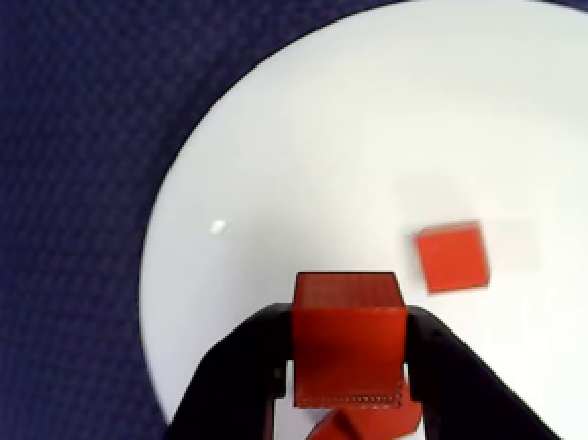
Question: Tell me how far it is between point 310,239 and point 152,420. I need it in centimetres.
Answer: 11.8 cm

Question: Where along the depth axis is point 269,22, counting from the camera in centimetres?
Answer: 18.9 cm

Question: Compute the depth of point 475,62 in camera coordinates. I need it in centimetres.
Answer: 17.1 cm

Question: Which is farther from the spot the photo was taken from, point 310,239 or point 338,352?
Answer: point 310,239

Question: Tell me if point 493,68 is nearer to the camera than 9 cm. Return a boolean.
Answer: false

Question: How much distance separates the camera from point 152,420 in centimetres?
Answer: 21.0 cm

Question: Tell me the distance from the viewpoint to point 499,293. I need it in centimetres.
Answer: 19.0 cm

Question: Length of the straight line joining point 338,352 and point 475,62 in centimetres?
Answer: 12.0 cm

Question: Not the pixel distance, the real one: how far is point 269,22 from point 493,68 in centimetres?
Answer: 9.0 cm

